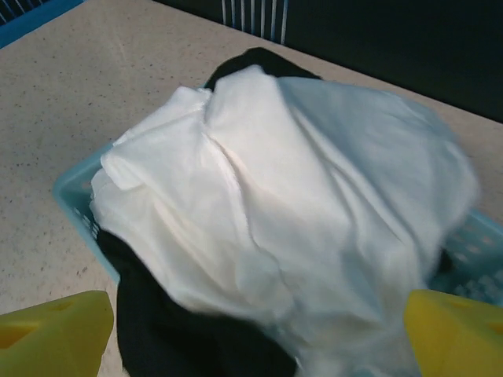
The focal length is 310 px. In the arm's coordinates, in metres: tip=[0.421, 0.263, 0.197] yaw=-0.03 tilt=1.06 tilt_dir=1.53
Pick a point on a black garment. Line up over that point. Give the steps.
Black garment: pixel (165, 341)
Spot straight below the gripper: (256, 347)
Error right in the picture ≈ -0.050 m
Error up in the picture ≈ 0.002 m
Picture right, in the arm's axes = (cos(yaw), sin(yaw)) = (cos(-0.03), sin(-0.03)) = (1.000, -0.030)
Picture up, in the arm's axes = (-sin(yaw), cos(yaw)) = (0.030, 1.000)
Move = error right · picture right + error up · picture up = -0.050 · (1.000, -0.030) + 0.002 · (0.030, 1.000) = (-0.050, 0.004) m
Goal = tip + move = (0.421, 0.263) + (-0.050, 0.004) = (0.371, 0.267) m
Length of the move = √((-0.050)² + 0.004²) = 0.050 m
Already lined up (within 0.02 m)? 0.050 ≥ 0.02, so no
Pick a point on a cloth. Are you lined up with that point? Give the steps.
Cloth: pixel (288, 204)
Spot straight below the gripper: (256, 347)
Error right in the picture ≈ 0.017 m
Error up in the picture ≈ 0.058 m
Picture right, in the arm's axes = (cos(yaw), sin(yaw)) = (cos(-0.03), sin(-0.03)) = (1.000, -0.030)
Picture up, in the arm's axes = (-sin(yaw), cos(yaw)) = (0.030, 1.000)
Move = error right · picture right + error up · picture up = 0.017 · (1.000, -0.030) + 0.058 · (0.030, 1.000) = (0.019, 0.057) m
Goal = tip + move = (0.421, 0.263) + (0.019, 0.057) = (0.440, 0.320) m
Length of the move = √(0.019² + 0.057²) = 0.060 m
Lined up (within 0.02 m)? 0.060 ≥ 0.02, so no
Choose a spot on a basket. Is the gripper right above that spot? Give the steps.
Basket: pixel (474, 247)
Spot straight below the gripper: (256, 347)
Error right in the picture ≈ 0.160 m
Error up in the picture ≈ 0.067 m
Picture right, in the arm's axes = (cos(yaw), sin(yaw)) = (cos(-0.03), sin(-0.03)) = (1.000, -0.030)
Picture up, in the arm's axes = (-sin(yaw), cos(yaw)) = (0.030, 1.000)
Move = error right · picture right + error up · picture up = 0.160 · (1.000, -0.030) + 0.067 · (0.030, 1.000) = (0.162, 0.062) m
Goal = tip + move = (0.421, 0.263) + (0.162, 0.062) = (0.583, 0.325) m
Length of the move = √(0.162² + 0.062²) = 0.173 m
Lined up (within 0.02 m)? 0.173 ≥ 0.02, so no
